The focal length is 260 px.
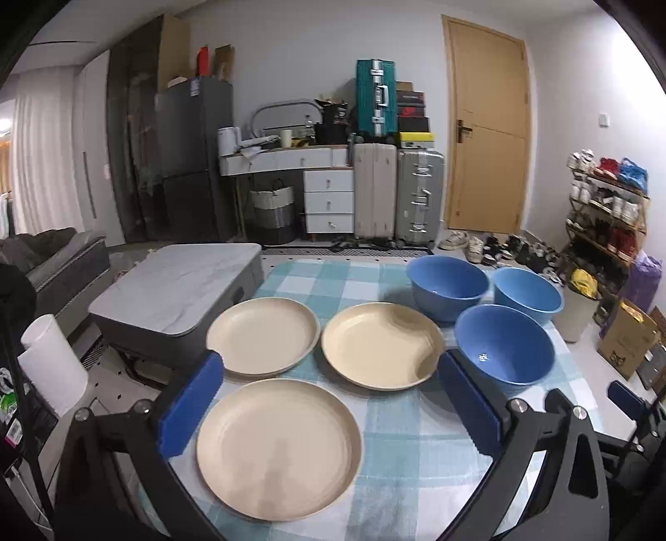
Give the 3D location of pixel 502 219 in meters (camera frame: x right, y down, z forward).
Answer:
(1.729, -0.574, 2.123)

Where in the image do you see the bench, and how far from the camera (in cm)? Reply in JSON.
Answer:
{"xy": [416, 437], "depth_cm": 26.3}

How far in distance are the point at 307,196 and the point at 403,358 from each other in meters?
1.567

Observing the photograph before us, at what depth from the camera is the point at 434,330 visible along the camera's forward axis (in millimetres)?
409

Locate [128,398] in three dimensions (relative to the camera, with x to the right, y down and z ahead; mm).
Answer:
(-799, 479, 687)

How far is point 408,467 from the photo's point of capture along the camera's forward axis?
0.747 feet

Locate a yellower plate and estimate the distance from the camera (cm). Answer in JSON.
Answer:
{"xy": [381, 346], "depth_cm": 40.9}

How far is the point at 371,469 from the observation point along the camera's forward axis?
0.756ft

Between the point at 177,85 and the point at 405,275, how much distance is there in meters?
2.104

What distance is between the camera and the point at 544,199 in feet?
5.587

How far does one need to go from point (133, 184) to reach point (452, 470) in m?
2.774

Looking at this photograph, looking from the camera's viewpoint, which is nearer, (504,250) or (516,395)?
(516,395)

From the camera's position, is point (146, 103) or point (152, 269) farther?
point (146, 103)

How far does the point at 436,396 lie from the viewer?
1.034 ft

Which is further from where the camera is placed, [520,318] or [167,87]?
[167,87]

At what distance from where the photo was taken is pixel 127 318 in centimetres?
59.9

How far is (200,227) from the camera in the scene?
188.4 cm

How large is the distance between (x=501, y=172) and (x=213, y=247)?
246.9 centimetres

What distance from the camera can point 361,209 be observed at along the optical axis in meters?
1.764
